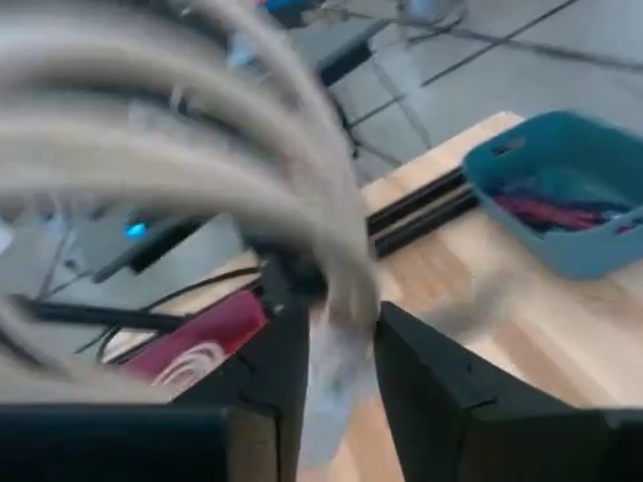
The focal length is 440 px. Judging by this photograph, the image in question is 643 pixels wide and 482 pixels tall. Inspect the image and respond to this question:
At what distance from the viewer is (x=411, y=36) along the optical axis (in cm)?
400.3

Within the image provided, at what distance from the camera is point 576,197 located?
0.535 metres

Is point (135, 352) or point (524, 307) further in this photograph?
point (135, 352)

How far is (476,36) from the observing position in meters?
3.432

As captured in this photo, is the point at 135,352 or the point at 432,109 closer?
the point at 135,352

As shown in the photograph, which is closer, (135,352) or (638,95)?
(135,352)

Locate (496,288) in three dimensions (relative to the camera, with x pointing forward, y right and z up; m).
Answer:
(0.495, 0.193, -0.053)

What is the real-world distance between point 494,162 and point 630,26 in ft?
9.204

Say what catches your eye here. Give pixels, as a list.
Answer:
- strands (338,301)

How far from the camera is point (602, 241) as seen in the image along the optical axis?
41.9 cm

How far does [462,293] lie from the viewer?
0.507m

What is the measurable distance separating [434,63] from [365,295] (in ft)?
12.052

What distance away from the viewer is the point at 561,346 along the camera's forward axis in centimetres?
41.6

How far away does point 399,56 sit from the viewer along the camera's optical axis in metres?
3.798

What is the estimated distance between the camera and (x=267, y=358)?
73 mm

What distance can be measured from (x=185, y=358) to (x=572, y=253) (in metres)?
0.449

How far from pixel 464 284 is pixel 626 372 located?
0.577ft

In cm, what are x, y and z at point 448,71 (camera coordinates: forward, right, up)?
(318.9, 90.4, 121.7)
